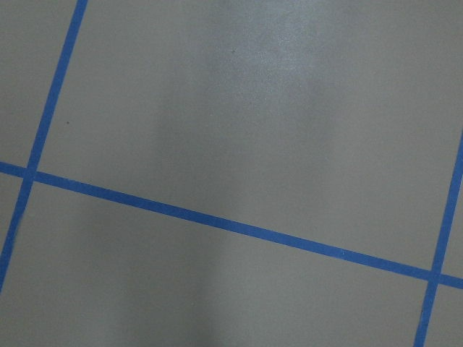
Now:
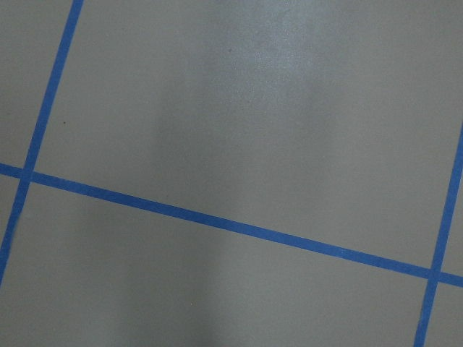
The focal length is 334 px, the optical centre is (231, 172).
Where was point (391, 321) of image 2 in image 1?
[390, 322]
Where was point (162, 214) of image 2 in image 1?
[164, 214]
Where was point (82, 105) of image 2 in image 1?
[86, 106]
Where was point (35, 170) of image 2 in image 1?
[38, 169]
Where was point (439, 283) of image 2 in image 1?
[439, 285]
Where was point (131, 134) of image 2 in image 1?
[134, 134]
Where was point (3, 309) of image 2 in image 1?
[6, 308]
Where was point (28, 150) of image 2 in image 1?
[31, 150]
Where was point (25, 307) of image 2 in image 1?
[27, 306]
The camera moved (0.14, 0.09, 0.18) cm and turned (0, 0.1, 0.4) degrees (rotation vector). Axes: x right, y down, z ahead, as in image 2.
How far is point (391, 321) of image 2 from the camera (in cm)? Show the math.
Same point in image 1: (390, 322)
Lens distortion: small
With the camera's turn undone = (390, 322) rotated by (0, -0.1, -0.4) degrees = (390, 321)
Shift in x = 390 - 391 = -1 px, too small to triangulate
Depth ~ 32.2 cm
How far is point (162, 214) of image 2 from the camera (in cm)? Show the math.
Same point in image 1: (164, 214)
Lens distortion: small
With the camera's turn undone = (164, 214) rotated by (0, -0.1, -0.4) degrees = (164, 214)
Shift in x = 164 - 162 = 2 px, too small to triangulate
Depth ~ 31.9 cm
